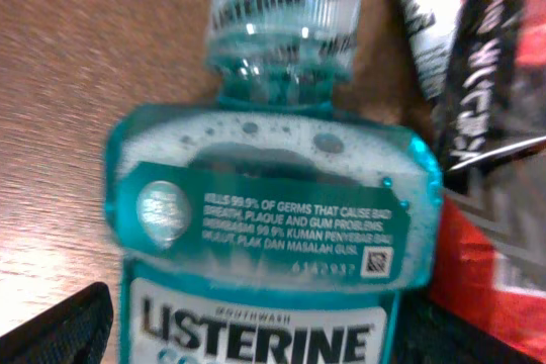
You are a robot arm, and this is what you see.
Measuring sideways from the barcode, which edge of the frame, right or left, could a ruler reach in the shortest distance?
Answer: Right.
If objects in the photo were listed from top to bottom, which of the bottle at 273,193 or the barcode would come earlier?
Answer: The bottle.
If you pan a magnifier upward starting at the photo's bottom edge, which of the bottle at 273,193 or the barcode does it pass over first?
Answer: The barcode.
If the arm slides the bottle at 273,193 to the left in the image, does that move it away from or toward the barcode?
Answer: Away from.
